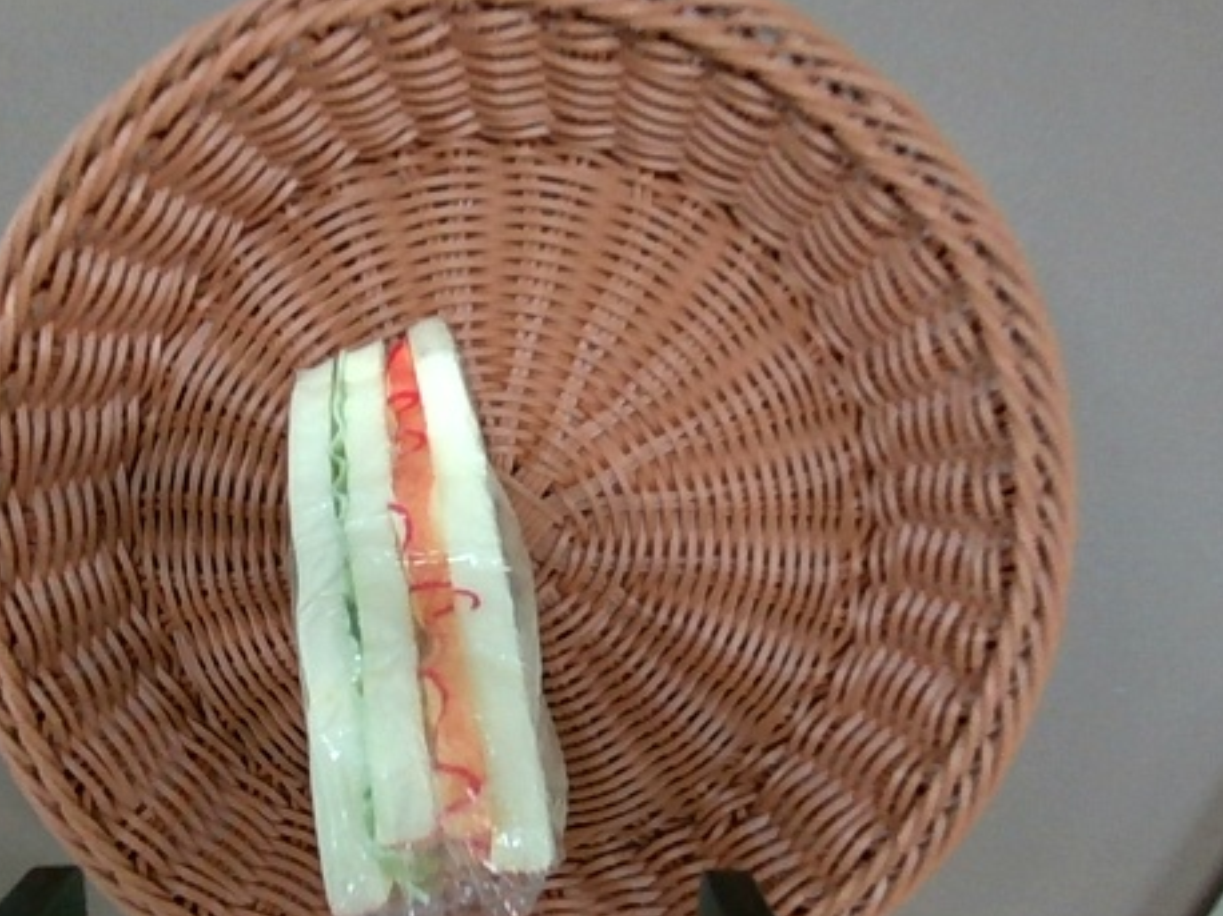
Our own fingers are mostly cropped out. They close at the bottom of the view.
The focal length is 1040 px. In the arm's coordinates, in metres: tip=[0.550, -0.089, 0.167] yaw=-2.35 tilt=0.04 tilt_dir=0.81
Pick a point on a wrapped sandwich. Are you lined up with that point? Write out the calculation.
Wrapped sandwich: pixel (417, 636)
Going straight down, the gripper lands at: (425, 768)
Offset right in the picture ~ -0.003 m
Offset up in the picture ~ 0.023 m
Picture right, in the arm's axes = (cos(yaw), sin(yaw)) = (cos(-2.35), sin(-2.35)) = (-0.703, -0.711)
Picture up, in the arm's axes = (-sin(yaw), cos(yaw)) = (0.711, -0.703)
Move = offset right * picture right + offset up * picture up = -0.003 * (-0.703, -0.711) + 0.023 * (0.711, -0.703) = (0.018, -0.014) m
New position = tip + move = (0.550, -0.089) + (0.018, -0.014) = (0.568, -0.103) m
Length of the move = sqrt(0.018**2 + (-0.014)**2) = 0.023 m
Lined up (within 0.02 m)? 0.023 >= 0.02, so no
